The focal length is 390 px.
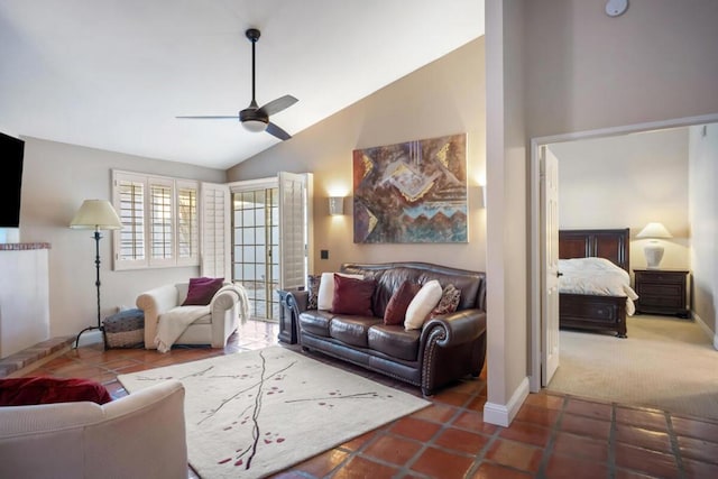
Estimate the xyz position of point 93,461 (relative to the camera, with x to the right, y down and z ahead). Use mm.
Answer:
(-894, 749, 1301)

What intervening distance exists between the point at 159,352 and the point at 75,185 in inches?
93.6

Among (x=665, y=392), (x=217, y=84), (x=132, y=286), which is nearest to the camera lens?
(x=665, y=392)

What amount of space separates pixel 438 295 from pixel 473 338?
0.48m

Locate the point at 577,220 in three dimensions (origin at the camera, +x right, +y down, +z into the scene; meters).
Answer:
(4.19, -0.37, 7.41)

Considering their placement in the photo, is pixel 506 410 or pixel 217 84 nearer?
pixel 506 410

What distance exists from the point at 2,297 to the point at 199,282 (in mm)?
1933

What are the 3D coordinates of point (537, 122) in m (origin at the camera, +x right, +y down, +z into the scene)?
(1.49, -0.97, 3.21)

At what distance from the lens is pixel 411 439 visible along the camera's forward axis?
251cm

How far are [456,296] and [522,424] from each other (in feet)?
3.79

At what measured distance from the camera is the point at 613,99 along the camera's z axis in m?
2.90

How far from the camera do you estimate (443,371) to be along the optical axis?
3213 millimetres

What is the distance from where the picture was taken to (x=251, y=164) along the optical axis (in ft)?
20.9

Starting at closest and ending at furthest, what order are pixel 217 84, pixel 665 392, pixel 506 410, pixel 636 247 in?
pixel 506 410 → pixel 665 392 → pixel 217 84 → pixel 636 247

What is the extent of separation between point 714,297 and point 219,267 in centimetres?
682

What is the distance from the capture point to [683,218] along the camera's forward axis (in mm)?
6512

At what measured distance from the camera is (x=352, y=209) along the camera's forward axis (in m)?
5.26

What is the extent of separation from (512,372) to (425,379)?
678mm

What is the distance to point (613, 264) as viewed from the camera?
21.7 ft

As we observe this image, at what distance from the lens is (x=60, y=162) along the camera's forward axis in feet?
15.4

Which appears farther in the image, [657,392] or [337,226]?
[337,226]

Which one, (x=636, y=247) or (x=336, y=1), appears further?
(x=636, y=247)

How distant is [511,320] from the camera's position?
2.86m
